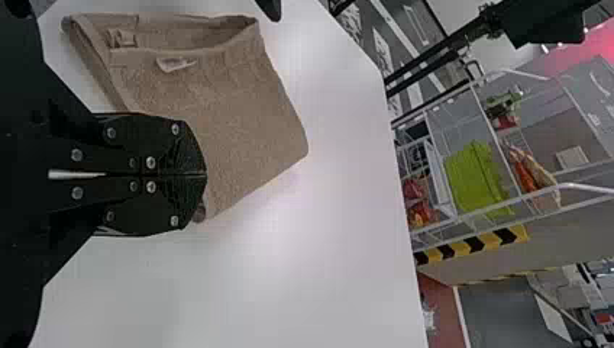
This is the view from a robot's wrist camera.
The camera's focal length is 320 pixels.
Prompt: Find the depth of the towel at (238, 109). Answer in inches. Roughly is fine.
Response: 13 in or so.

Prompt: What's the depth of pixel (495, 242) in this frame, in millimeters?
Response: Approximately 1968 mm.

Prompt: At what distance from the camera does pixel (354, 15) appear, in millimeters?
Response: Approximately 3972 mm.

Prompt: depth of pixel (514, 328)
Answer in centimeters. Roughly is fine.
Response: Maybe 370 cm.

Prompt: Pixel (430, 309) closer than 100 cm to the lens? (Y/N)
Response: N

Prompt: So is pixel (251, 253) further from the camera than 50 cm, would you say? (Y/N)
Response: N

